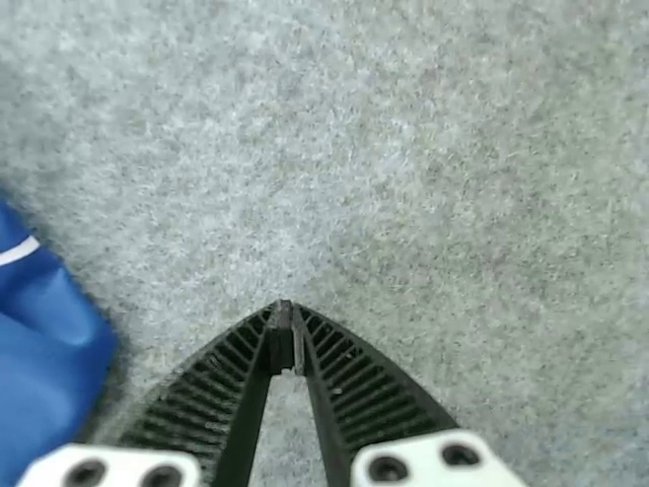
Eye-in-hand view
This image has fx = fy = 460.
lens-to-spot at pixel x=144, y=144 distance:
0.139 m
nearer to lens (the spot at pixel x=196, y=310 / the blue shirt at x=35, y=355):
the blue shirt at x=35, y=355
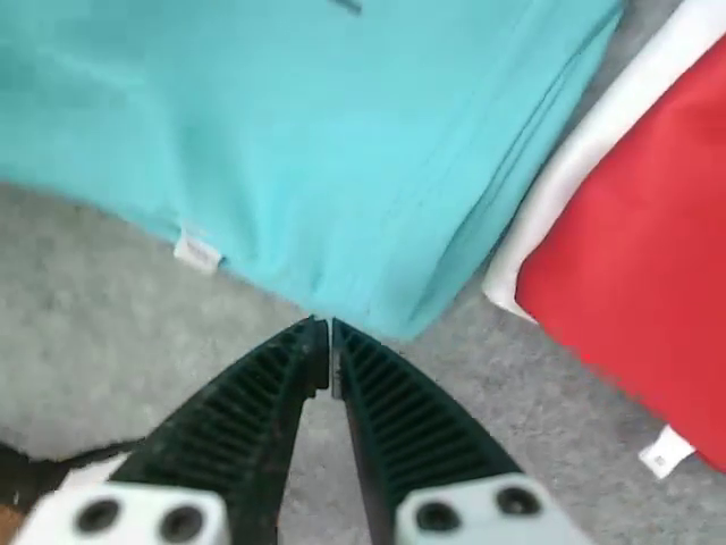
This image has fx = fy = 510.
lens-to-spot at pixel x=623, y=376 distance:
0.150 m
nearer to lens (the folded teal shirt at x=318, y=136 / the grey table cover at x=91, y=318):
the folded teal shirt
